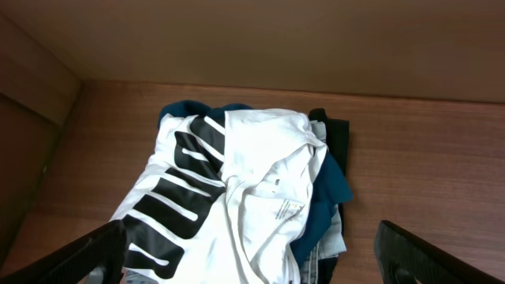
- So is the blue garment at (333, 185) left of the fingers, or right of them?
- right
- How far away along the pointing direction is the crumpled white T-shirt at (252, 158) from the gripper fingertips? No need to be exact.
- around 0.20 m
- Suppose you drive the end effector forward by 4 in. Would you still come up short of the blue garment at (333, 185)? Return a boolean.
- true
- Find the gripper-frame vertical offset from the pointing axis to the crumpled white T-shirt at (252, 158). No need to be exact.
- 0.08 m down
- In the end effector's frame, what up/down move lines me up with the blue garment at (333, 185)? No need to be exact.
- 0.12 m down
